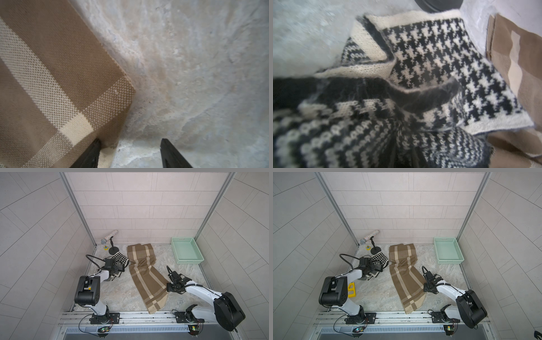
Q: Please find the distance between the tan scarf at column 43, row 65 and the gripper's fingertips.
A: approximately 4.2in
